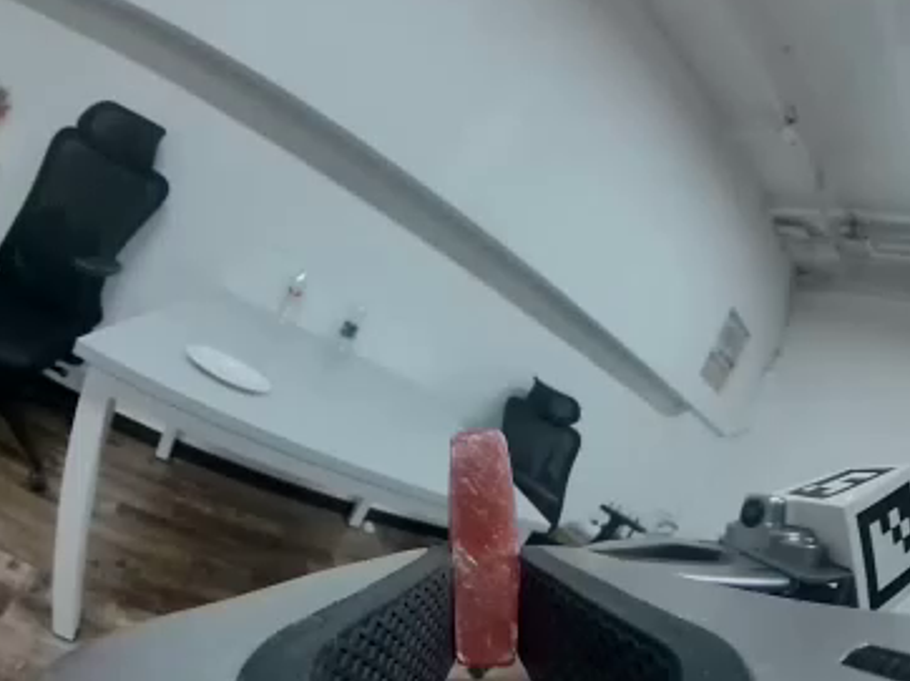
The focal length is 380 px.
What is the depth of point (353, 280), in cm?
150.1
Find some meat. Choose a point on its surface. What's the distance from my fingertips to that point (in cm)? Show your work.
Where the fingertips would meet: pixel (500, 539), depth ≈ 11.0 cm
Meat: pixel (486, 546), depth ≈ 10.2 cm
Forward = object depth − fingertip depth = 10.2 − 11.0 = -0.8 cm
Right of the fingertips ≈ -0.5 cm
Down from the fingertips ≈ -0.1 cm
Distance = √(forward² + right² + down²) = √((-0.8)² + (-0.5)² + (-0.1)²) = 0.9 cm
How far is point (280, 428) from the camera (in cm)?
59.5
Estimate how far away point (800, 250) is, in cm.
250.4
